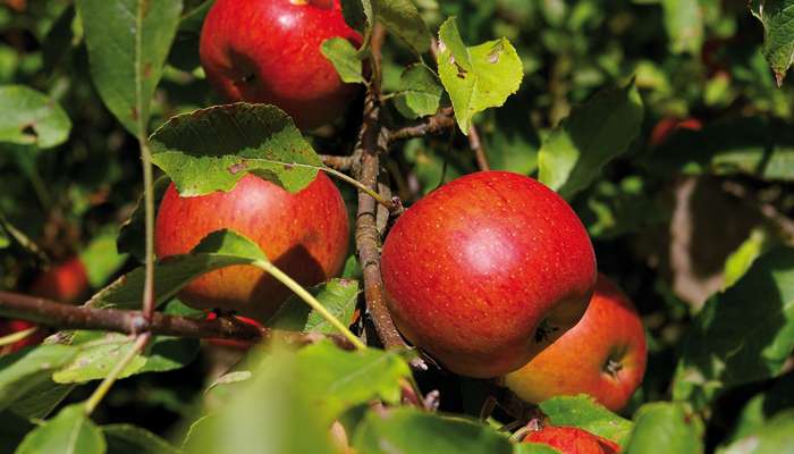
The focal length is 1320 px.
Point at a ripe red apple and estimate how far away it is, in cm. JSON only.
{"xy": [487, 271], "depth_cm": 45.1}
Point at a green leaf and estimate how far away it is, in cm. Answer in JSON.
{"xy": [233, 150], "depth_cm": 47.2}
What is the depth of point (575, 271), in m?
0.46
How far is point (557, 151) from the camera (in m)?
0.58
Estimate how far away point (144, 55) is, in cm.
41.7
